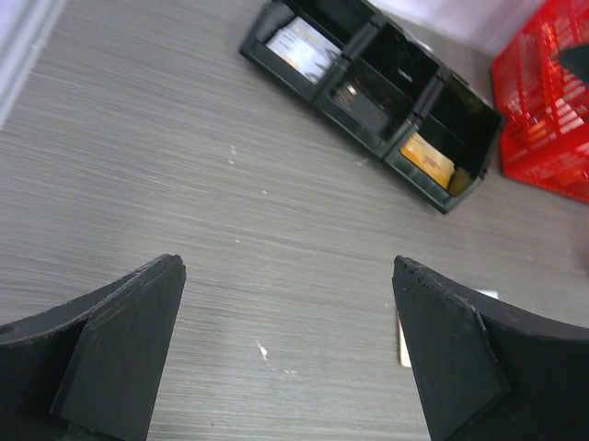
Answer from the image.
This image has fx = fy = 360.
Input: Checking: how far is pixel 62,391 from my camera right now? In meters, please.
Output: Roughly 0.071 m.
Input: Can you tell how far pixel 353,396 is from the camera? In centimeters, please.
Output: Roughly 40.5 cm.
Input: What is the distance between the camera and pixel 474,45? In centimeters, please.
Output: Roughly 69.1 cm.
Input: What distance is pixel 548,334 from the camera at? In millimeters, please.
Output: Roughly 68 mm.
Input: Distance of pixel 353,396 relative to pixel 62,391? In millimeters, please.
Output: Roughly 388 mm.
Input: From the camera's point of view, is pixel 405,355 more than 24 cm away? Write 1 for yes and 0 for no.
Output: 1
